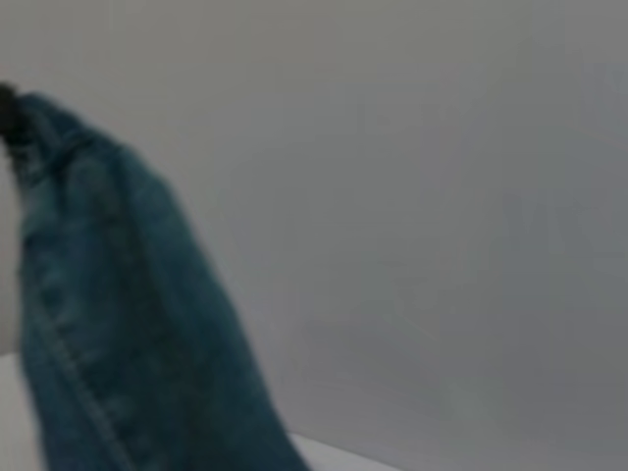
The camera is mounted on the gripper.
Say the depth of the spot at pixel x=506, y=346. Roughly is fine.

34 cm

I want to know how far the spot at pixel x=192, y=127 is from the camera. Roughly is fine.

46 cm

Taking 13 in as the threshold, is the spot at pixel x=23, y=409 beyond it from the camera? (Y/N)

Y

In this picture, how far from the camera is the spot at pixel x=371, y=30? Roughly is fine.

35 cm

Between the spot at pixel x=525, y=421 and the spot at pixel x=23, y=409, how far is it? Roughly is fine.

43 cm

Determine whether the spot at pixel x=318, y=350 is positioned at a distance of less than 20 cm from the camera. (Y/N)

N

